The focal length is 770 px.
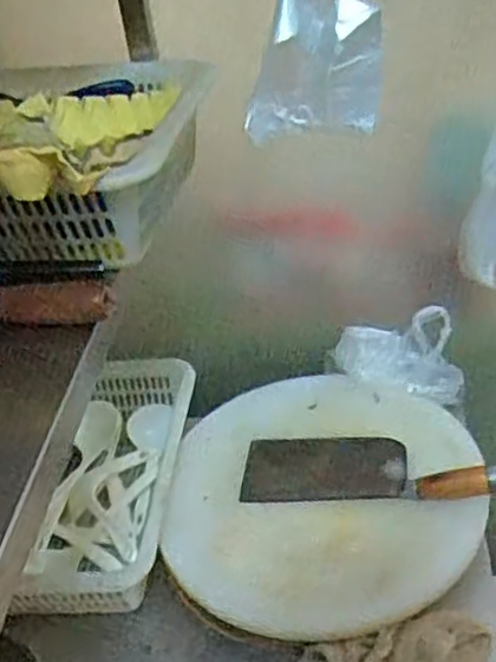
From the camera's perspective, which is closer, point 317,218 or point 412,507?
point 412,507

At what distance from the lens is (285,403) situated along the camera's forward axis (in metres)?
1.003

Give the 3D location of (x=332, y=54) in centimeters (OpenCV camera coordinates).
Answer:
(9.3, -30.3, 83.4)

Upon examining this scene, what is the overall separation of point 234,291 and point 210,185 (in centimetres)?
22.2

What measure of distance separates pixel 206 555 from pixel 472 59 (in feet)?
2.196

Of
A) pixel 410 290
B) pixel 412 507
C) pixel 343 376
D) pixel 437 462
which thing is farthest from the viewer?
pixel 410 290

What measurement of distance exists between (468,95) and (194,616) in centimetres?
73.0

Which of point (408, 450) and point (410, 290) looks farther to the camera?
point (410, 290)

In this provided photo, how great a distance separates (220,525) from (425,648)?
0.865 ft

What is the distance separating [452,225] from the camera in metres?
1.044

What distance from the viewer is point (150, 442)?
40.59 inches

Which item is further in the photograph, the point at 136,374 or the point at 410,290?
the point at 410,290

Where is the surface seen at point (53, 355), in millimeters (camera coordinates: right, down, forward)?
(-147, 18, 596)

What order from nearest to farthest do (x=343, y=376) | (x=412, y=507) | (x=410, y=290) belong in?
(x=412, y=507) → (x=343, y=376) → (x=410, y=290)

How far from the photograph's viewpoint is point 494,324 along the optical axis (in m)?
1.096

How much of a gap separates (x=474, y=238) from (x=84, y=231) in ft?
1.695

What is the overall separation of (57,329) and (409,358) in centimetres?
56.8

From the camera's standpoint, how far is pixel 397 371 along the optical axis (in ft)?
3.393

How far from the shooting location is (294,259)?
1132mm

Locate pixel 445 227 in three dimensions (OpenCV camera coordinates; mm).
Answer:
(276, -144, 1049)

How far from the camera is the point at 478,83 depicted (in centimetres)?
97.1

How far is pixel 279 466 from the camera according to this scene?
0.920 metres

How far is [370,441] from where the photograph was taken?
935 mm
